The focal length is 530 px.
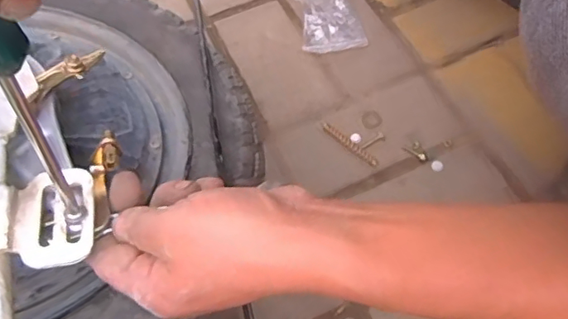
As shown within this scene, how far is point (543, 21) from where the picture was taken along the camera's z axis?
5.88 inches

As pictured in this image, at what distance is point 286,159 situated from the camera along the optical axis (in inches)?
22.19

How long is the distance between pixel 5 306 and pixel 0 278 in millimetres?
14

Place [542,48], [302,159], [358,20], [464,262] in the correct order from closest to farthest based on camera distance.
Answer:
[542,48]
[464,262]
[302,159]
[358,20]

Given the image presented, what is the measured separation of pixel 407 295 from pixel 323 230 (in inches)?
1.98

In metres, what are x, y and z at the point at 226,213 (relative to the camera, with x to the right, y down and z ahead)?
(-0.025, 0.025, 0.251)

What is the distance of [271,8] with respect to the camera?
67.7 centimetres

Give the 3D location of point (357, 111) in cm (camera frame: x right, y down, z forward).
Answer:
(8.3, -5.4, 57.7)

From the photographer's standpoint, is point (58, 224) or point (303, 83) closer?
point (58, 224)

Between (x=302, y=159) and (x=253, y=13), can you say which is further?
(x=253, y=13)

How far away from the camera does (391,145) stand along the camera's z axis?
545mm

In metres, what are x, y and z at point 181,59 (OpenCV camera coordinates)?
(-0.078, -0.080, 0.426)

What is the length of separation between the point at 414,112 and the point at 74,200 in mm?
374

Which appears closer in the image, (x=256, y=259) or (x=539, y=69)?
(x=539, y=69)

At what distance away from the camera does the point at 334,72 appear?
2.001 ft

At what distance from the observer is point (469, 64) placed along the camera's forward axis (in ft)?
1.92

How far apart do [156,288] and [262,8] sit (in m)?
0.49

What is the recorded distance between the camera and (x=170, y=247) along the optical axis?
25.0cm

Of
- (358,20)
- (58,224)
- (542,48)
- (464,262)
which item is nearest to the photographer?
(542,48)

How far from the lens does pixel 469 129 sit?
54.7 cm

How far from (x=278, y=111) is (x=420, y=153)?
0.16 metres

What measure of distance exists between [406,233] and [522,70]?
414mm

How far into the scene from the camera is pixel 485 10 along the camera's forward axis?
0.64 meters
